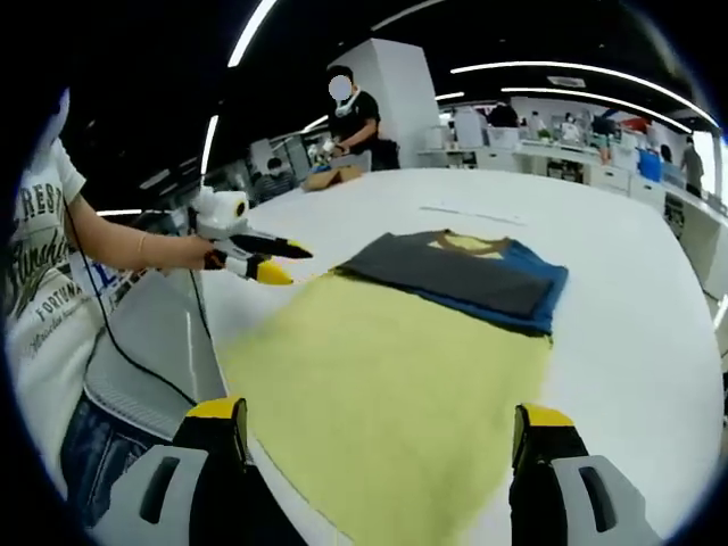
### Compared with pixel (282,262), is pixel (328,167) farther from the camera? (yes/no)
Yes.

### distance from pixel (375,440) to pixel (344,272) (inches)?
10.7 in.

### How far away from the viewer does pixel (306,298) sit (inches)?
13.7 in.

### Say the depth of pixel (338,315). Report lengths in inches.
11.6 in.

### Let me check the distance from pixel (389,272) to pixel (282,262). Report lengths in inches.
10.8 in.

